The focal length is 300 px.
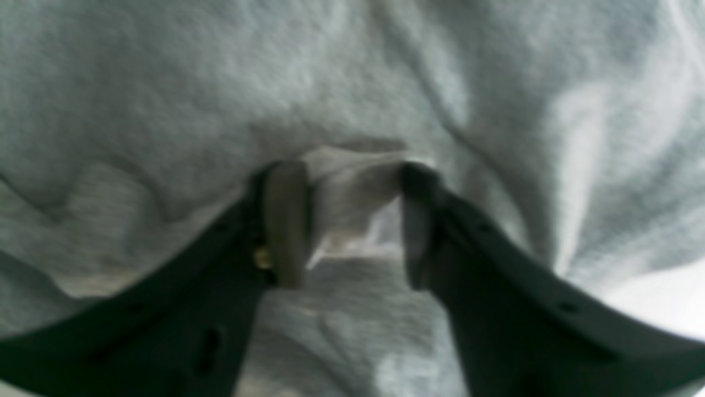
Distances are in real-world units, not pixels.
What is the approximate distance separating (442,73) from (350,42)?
35 millimetres

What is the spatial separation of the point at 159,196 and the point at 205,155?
1.00 inches

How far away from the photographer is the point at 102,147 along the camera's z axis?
11.2 centimetres

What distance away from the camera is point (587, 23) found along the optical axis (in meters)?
0.117

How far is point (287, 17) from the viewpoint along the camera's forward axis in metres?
0.115

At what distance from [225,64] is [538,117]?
0.113 m

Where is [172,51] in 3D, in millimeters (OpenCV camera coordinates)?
(-63, -51, 105)

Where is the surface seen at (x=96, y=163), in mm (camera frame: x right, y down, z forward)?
(-98, -13, 113)

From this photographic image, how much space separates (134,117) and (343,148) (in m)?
0.077

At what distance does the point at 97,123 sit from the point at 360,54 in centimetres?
9.9

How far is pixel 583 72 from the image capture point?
0.118m

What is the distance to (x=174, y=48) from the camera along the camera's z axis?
105 millimetres

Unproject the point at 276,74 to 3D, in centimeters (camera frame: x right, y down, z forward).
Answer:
(-2.8, -4.5, 10.8)

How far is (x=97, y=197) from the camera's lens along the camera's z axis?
11.2 cm

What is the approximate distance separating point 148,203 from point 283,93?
6.8 cm

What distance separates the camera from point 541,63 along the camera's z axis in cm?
11.3

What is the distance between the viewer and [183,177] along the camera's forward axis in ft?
0.379

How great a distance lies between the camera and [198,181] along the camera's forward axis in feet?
0.382
